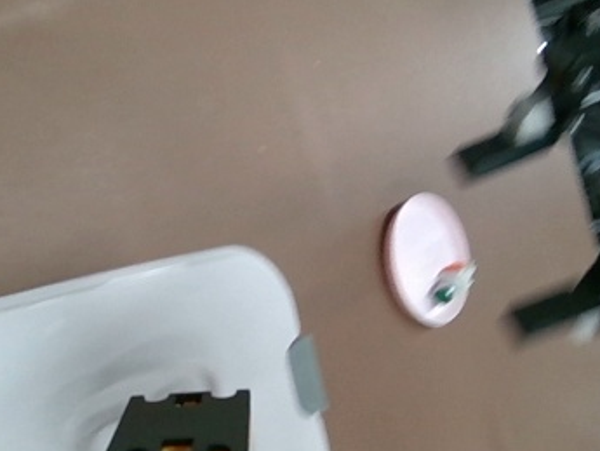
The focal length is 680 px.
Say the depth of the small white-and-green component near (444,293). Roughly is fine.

96 centimeters

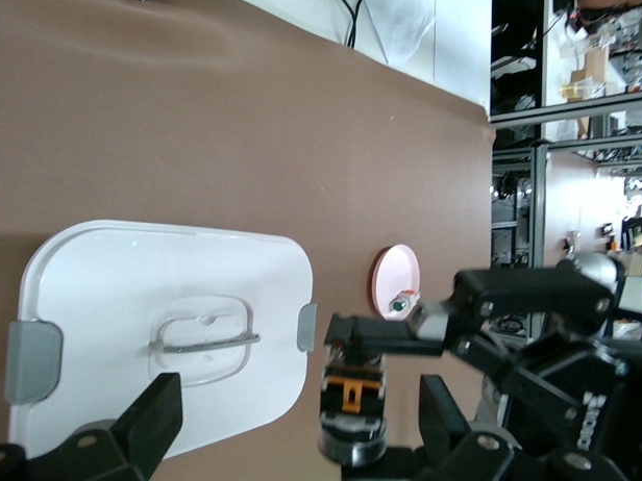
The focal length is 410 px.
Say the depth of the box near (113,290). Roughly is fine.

36 centimeters

